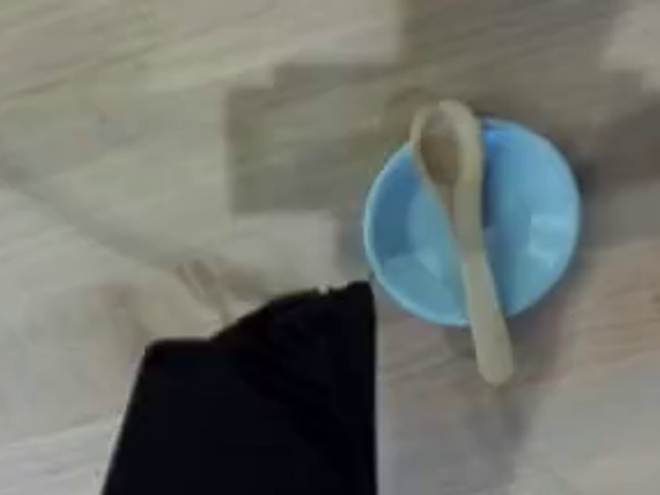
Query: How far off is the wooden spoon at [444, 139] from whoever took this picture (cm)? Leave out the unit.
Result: 28.4
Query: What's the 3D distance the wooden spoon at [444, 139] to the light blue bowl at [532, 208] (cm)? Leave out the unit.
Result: 4.6
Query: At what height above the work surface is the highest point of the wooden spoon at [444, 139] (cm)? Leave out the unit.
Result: 2.0
